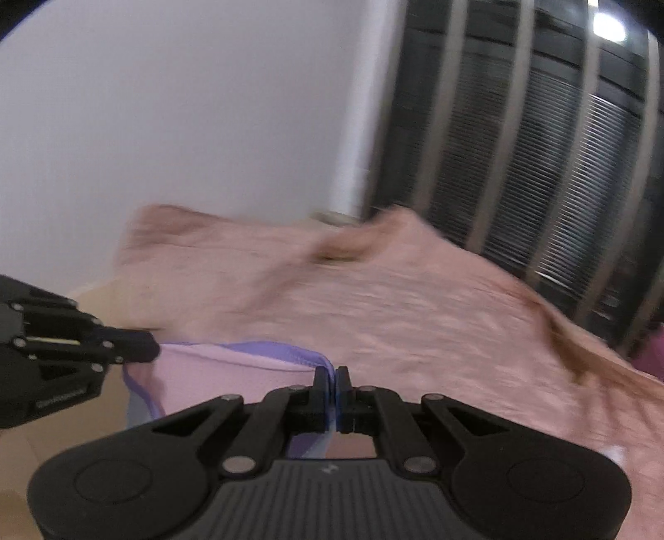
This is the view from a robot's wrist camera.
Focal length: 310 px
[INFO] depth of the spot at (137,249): 41 cm
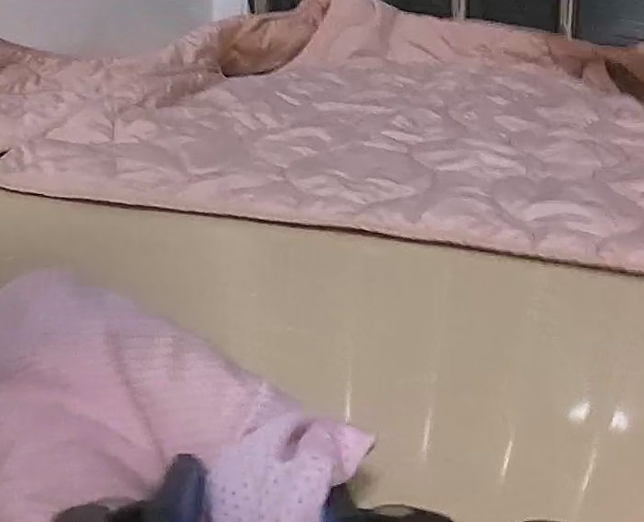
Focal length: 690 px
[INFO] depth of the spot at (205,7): 99 cm
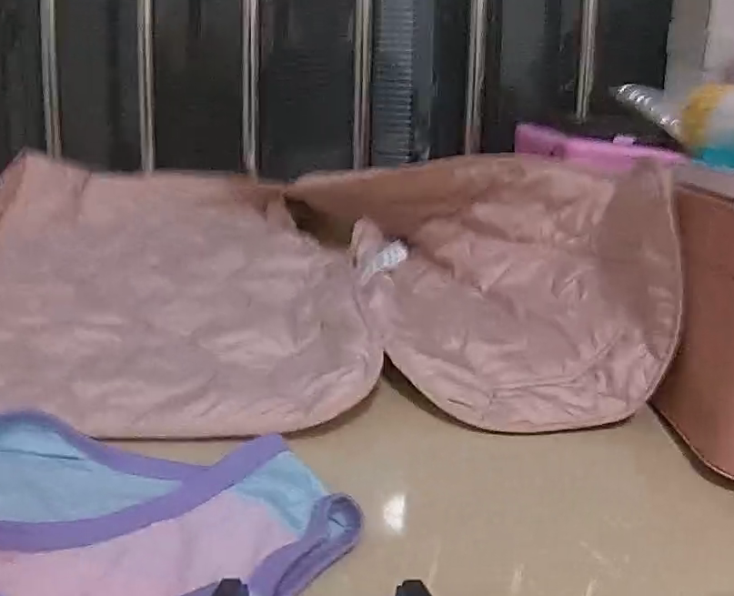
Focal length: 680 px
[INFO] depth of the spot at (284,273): 56 cm
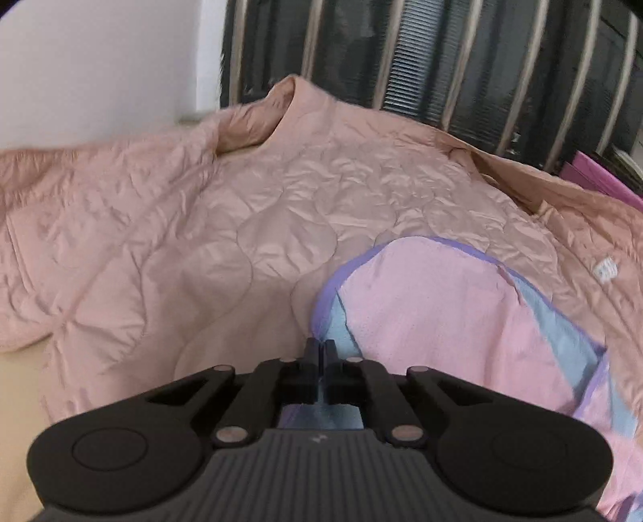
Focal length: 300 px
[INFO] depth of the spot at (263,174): 31 cm
